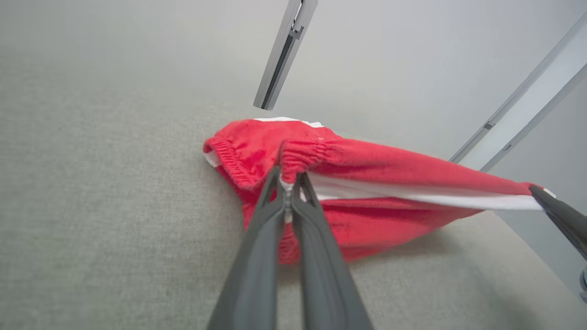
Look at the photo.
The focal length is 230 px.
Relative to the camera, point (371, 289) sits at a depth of 0.195 meters.
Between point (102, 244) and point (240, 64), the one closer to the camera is point (102, 244).
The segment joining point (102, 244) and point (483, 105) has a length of 1.289 meters.
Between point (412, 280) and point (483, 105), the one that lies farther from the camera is point (483, 105).
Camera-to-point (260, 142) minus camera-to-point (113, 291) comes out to 0.097 meters.
